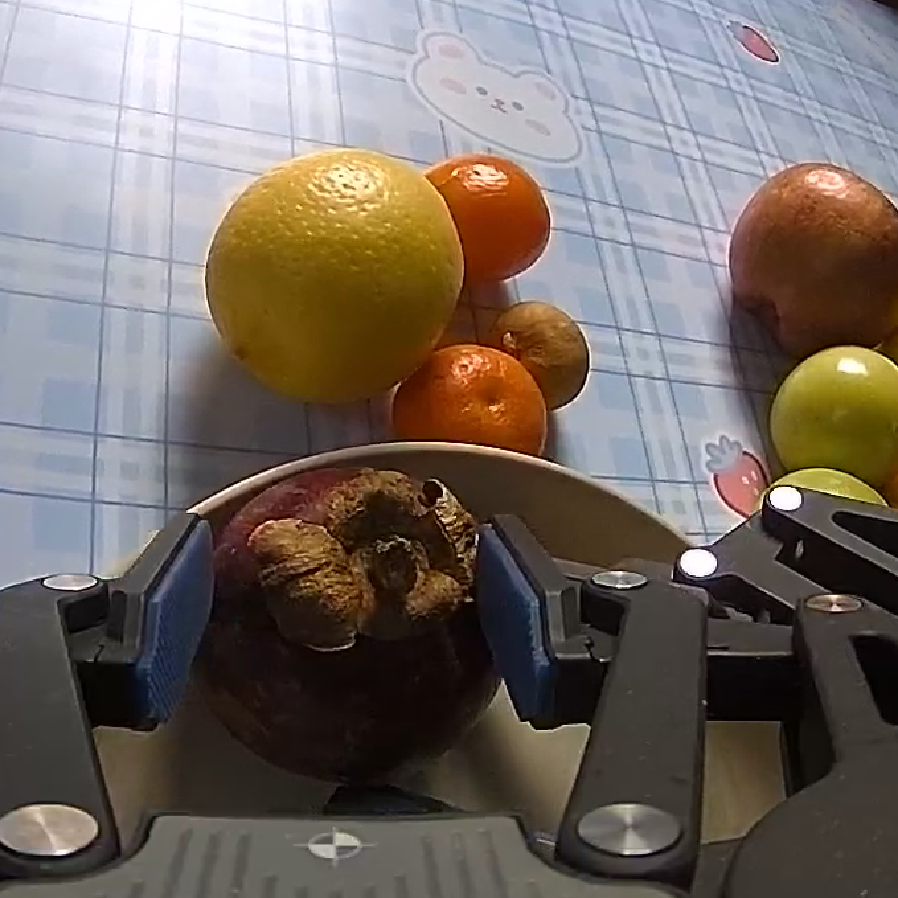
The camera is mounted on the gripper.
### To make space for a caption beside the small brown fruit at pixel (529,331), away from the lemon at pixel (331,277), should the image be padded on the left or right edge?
Right

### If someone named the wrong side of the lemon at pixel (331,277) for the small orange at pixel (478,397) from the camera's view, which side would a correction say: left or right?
Right

